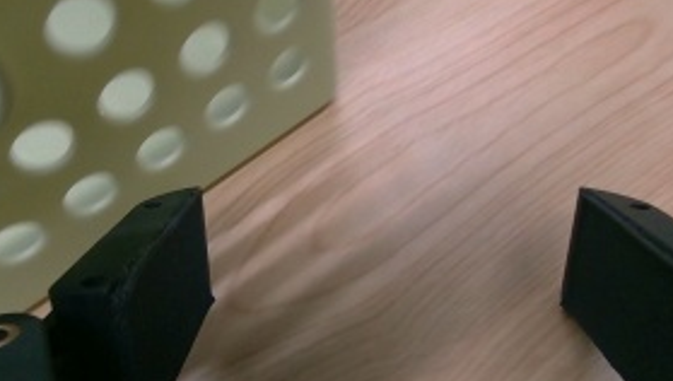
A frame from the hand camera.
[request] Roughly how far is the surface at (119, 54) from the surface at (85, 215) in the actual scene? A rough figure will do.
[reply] 4cm.
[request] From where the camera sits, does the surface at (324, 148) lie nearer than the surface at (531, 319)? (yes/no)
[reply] No.
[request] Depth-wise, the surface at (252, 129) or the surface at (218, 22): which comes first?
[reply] The surface at (218, 22).
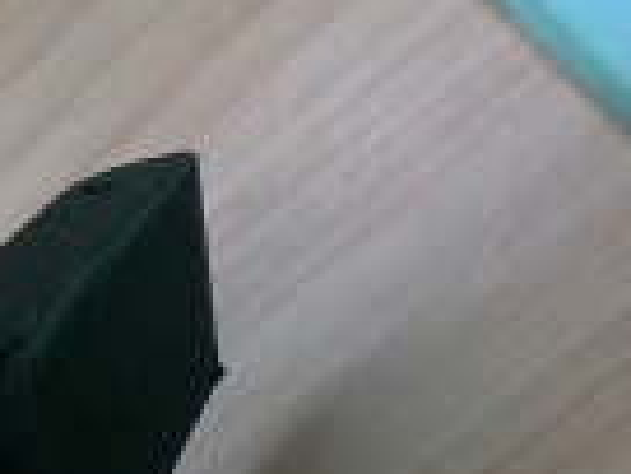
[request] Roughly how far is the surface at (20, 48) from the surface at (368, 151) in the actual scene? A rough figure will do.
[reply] 5cm.
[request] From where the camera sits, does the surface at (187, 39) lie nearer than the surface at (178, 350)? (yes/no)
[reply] No.
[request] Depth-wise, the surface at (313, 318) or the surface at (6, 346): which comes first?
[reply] The surface at (6, 346).
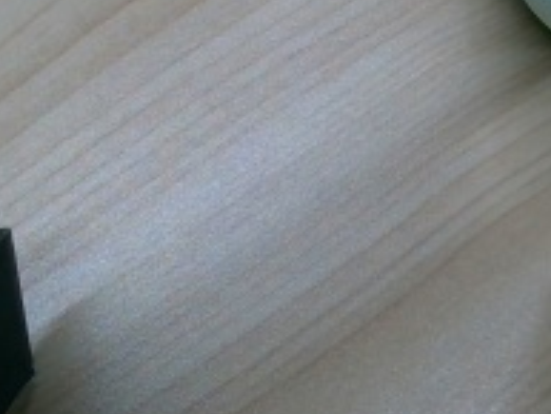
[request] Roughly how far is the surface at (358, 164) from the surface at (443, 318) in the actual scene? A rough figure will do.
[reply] 3cm.
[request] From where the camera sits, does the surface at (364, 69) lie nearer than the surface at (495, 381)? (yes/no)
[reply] No.
